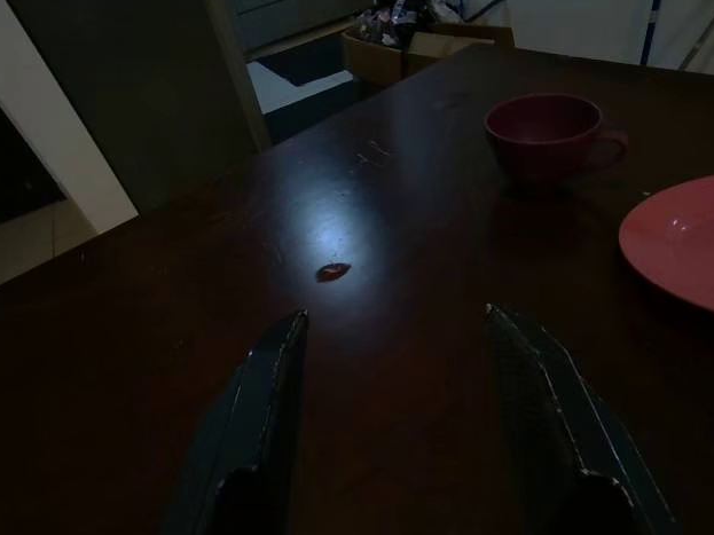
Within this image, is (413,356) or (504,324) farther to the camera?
(413,356)

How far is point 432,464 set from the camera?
0.259m

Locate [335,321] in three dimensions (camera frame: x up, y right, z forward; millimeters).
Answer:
(-42, -17, 362)

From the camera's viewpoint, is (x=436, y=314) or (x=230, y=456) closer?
(x=230, y=456)

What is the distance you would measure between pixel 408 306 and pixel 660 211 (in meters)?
0.215

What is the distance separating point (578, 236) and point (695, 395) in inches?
5.98

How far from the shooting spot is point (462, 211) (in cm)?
43.7

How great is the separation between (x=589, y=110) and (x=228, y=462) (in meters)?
0.458

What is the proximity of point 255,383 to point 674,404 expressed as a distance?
27.0 cm

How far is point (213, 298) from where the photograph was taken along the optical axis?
40.8 cm

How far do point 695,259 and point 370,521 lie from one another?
29.0cm

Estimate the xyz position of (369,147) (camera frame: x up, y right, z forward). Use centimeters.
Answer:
(14.8, 1.6, 57.5)

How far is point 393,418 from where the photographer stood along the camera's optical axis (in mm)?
285

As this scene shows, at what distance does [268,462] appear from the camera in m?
0.069

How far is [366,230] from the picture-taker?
0.445m

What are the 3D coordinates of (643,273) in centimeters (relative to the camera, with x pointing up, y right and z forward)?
(-0.4, 19.3, 31.3)

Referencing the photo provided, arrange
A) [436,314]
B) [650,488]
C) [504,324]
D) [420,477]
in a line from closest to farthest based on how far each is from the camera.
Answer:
1. [650,488]
2. [504,324]
3. [420,477]
4. [436,314]

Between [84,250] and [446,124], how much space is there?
0.450m

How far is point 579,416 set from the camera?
74mm

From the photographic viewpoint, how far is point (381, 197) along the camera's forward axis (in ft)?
1.588

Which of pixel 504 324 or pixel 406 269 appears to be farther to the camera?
pixel 406 269

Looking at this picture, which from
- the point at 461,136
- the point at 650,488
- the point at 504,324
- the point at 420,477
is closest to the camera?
the point at 650,488

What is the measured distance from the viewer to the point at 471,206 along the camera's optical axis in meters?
0.440
